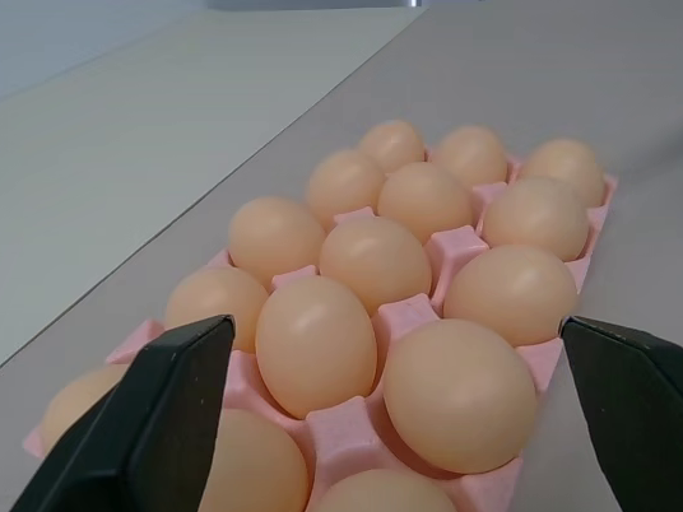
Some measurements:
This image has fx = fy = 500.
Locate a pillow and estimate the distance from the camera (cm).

not in frame

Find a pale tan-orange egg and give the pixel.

(315, 341)

